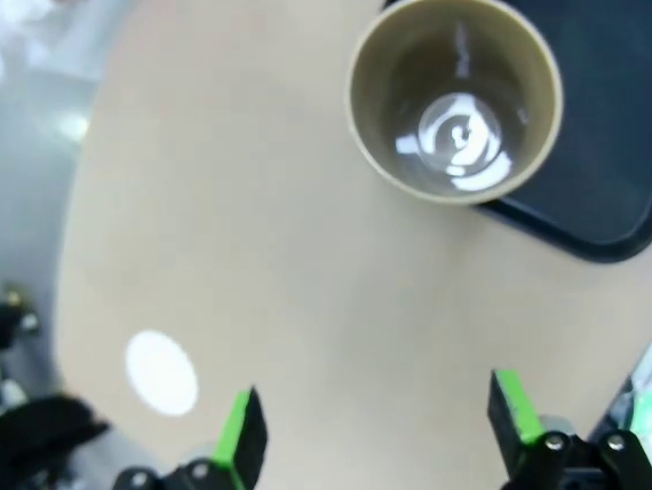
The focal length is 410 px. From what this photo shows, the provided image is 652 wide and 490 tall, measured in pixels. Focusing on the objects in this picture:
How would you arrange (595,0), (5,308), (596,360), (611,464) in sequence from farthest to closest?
(5,308), (596,360), (595,0), (611,464)

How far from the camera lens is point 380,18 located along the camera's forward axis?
151 millimetres

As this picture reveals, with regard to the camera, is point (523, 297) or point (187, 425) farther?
point (187, 425)

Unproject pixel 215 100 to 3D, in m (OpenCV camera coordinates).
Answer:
(-0.099, -0.129, 0.350)

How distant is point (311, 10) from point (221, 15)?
8.9 centimetres

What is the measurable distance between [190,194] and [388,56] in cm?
24.9

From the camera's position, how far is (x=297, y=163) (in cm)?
33.5

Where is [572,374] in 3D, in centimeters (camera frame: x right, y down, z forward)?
(20.1, 10.8, 28.9)

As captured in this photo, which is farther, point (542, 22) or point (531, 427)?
point (542, 22)

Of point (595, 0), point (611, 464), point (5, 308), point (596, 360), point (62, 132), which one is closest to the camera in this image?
point (611, 464)

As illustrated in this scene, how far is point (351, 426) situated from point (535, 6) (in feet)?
1.280

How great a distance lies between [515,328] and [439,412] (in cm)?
9.9

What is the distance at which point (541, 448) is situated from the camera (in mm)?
83

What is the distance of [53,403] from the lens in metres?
1.601

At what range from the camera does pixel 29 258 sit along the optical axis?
1.736 m

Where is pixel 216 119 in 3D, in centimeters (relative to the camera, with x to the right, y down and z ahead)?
(-9.8, -11.1, 35.2)

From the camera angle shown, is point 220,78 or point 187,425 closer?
point 220,78

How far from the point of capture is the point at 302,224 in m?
0.342

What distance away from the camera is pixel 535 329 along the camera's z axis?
0.295 meters

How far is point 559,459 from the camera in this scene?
0.077 metres

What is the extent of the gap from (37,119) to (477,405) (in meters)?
2.075

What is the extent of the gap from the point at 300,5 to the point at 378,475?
0.434m

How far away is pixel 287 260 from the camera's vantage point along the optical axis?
0.351 m
